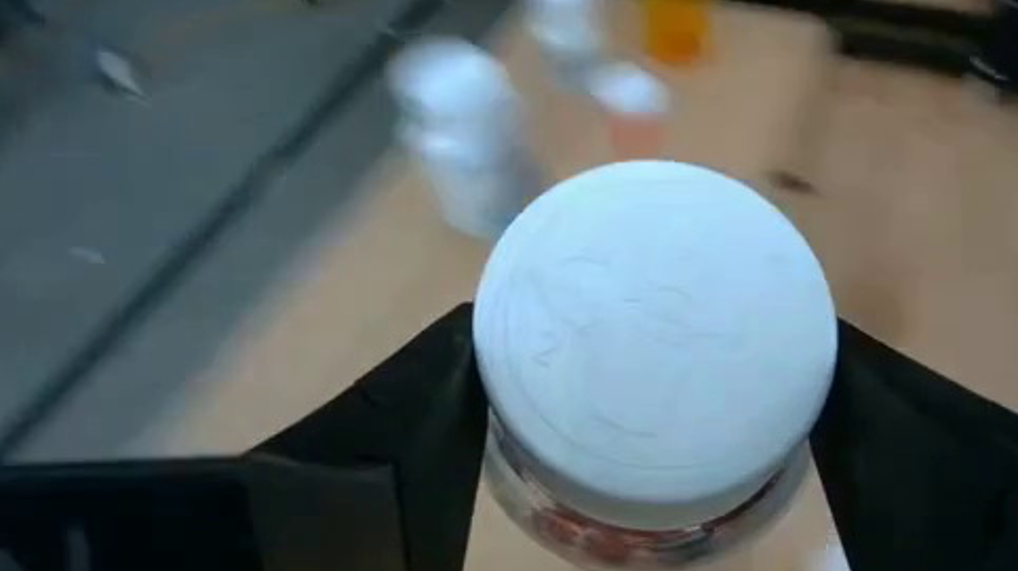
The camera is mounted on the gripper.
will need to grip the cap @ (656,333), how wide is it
I'd estimate 4.5 centimetres.
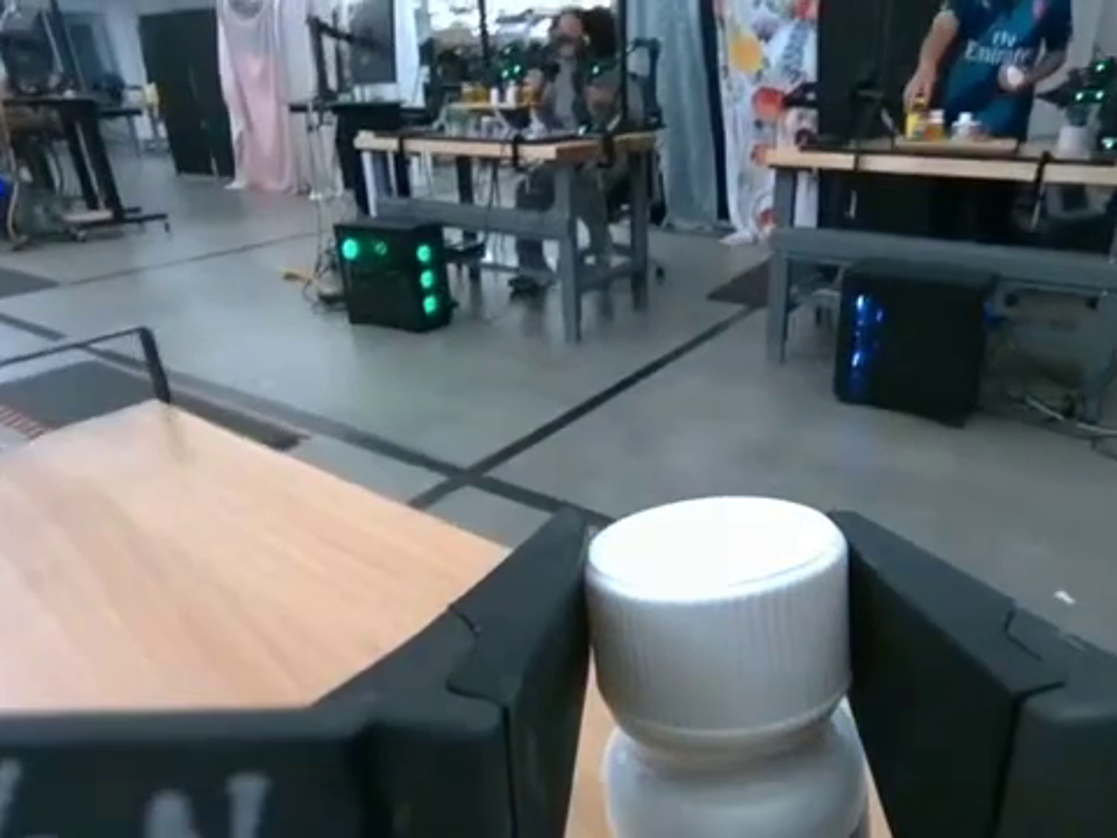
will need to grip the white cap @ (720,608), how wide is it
I'd estimate 2.8 centimetres.
